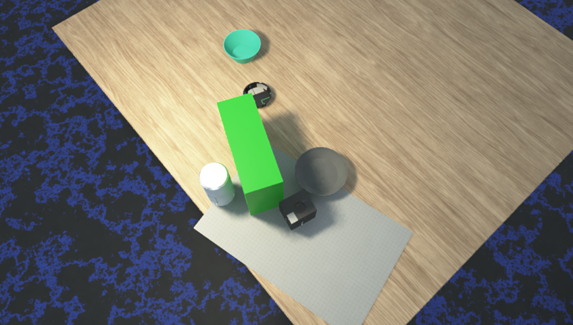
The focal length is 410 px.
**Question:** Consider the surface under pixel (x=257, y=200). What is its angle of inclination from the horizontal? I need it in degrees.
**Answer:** 90

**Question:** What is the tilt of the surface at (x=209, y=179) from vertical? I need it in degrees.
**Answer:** 90

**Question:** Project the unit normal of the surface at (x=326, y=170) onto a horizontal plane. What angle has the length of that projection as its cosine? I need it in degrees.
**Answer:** 90

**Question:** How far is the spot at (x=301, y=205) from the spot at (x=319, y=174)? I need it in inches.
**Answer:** 4.7

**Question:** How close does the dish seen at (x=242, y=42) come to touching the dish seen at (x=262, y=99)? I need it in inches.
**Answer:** 2.7

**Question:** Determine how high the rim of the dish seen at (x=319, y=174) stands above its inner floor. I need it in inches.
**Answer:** 0.9

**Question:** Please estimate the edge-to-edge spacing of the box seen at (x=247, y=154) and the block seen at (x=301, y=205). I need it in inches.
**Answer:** 0.2

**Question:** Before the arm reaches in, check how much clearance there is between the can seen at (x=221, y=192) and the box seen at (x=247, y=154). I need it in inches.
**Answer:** 0.8

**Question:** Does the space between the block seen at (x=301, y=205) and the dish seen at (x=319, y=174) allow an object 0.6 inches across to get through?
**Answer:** no

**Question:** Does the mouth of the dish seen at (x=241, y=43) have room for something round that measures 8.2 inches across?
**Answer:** no

